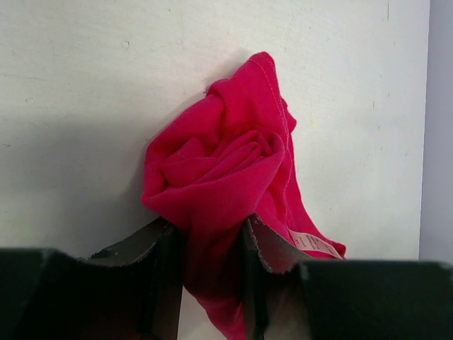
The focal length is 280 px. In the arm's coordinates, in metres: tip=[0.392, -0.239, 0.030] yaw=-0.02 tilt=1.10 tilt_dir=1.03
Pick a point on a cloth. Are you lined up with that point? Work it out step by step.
Cloth: pixel (219, 166)
Where the gripper would land if lowered vertically: (194, 202)
Offset right in the picture ≈ -0.007 m (as if seen from straight overhead; perspective puts the point's pixel right of the landing spot)
Offset up in the picture ≈ 0.020 m
Picture right, in the arm's axes = (cos(yaw), sin(yaw)) = (cos(-0.02), sin(-0.02)) = (1.000, -0.020)
Picture up, in the arm's axes = (-sin(yaw), cos(yaw)) = (0.020, 1.000)
Move = offset right · picture right + offset up · picture up = -0.007 · (1.000, -0.020) + 0.020 · (0.020, 1.000) = (-0.007, 0.020) m
New position = tip + move = (0.392, -0.239) + (-0.007, 0.020) = (0.385, -0.219) m
Length of the move = √((-0.007)² + 0.020²) = 0.021 m
Lined up (within 0.02 m)? 0.021 ≥ 0.02, so no
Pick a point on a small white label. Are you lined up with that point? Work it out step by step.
Small white label: pixel (306, 242)
Where the gripper would land if lowered vertically: (194, 202)
Offset right in the picture ≈ 0.095 m
Offset up in the picture ≈ -0.036 m
Picture right, in the arm's axes = (cos(yaw), sin(yaw)) = (cos(-0.02), sin(-0.02)) = (1.000, -0.020)
Picture up, in the arm's axes = (-sin(yaw), cos(yaw)) = (0.020, 1.000)
Move = offset right · picture right + offset up · picture up = 0.095 · (1.000, -0.020) + (-0.036) · (0.020, 1.000) = (0.094, -0.038) m
New position = tip + move = (0.392, -0.239) + (0.094, -0.038) = (0.486, -0.277) m
Length of the move = √(0.094² + (-0.038)²) = 0.101 m
Lined up (within 0.02 m)? 0.101 ≥ 0.02, so no
